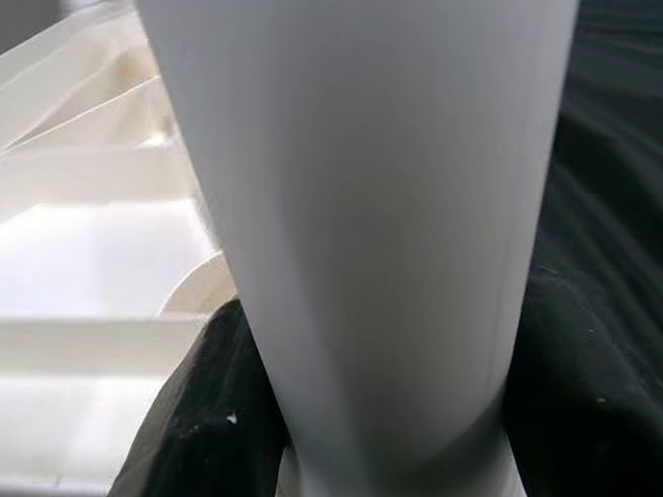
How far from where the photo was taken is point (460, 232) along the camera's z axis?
0.050 metres

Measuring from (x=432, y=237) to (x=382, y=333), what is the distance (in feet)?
0.037

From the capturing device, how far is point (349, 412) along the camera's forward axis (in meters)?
0.059

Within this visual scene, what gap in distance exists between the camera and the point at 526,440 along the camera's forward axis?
0.062 meters

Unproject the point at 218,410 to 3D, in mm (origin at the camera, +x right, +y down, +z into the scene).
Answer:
(-13, 19, 57)

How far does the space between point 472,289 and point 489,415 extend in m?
0.021

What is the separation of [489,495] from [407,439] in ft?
0.073

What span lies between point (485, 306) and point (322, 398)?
0.022m

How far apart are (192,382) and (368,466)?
2.5cm

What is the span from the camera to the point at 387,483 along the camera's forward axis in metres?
0.066

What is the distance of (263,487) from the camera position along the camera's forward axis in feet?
0.204

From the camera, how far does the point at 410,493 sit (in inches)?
2.64

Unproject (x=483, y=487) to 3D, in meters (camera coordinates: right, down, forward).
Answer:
(0.022, 0.034, 0.070)

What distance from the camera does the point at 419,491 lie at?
0.067 m

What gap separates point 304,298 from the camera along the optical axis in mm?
53

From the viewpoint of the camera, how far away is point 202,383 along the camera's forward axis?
0.061 metres

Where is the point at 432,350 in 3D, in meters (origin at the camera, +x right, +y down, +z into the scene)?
(0.011, 0.011, 0.053)
